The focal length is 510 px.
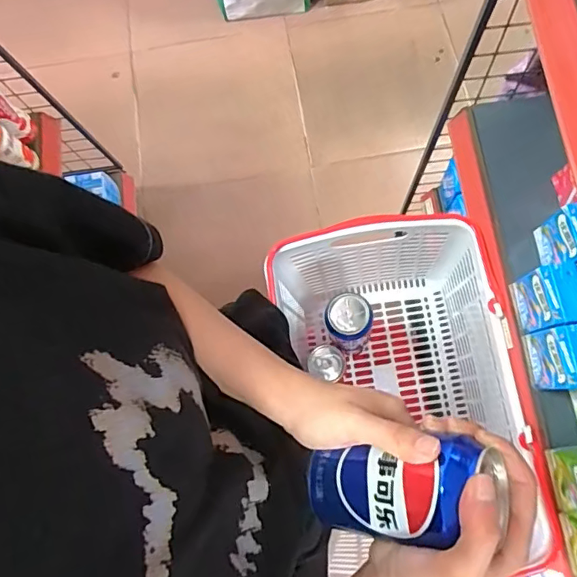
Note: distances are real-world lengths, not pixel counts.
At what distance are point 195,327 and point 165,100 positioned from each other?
4.461 feet

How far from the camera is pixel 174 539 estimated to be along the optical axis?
0.263 meters

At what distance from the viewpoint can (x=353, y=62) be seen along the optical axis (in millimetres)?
1547

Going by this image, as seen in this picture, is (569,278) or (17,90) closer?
(569,278)

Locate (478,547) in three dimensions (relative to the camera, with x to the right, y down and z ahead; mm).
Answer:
(95, 125, 260)

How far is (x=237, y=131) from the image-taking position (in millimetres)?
1502

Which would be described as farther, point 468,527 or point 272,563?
point 272,563

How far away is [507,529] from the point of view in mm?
301

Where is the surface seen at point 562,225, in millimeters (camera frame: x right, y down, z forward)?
(322, -76, 569)

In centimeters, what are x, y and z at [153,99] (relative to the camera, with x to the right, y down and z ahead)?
(-40.8, -59.0, 155.5)

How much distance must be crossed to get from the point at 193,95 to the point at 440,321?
42.95 inches

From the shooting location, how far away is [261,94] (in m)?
1.502

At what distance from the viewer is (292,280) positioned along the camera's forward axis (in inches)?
30.87

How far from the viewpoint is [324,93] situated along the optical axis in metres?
1.523

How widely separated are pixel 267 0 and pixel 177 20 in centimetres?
31.3

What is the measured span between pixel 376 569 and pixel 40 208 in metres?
0.277

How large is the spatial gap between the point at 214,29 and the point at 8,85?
32.63 inches

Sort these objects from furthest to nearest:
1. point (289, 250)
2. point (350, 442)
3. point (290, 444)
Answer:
point (289, 250) → point (290, 444) → point (350, 442)

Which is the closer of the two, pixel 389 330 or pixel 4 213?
pixel 4 213

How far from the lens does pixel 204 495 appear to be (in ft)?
0.952

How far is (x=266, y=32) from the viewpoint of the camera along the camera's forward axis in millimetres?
1564

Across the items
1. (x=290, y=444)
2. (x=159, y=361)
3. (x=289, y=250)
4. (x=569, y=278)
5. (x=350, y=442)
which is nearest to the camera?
(x=159, y=361)

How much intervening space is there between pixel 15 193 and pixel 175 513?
175 mm
